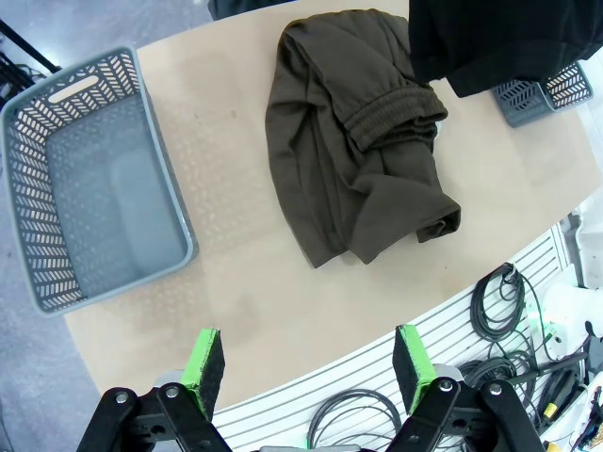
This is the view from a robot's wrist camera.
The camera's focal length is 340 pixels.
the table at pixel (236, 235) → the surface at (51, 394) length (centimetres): 148.5
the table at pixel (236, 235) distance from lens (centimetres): 48.3
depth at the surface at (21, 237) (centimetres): 32.0
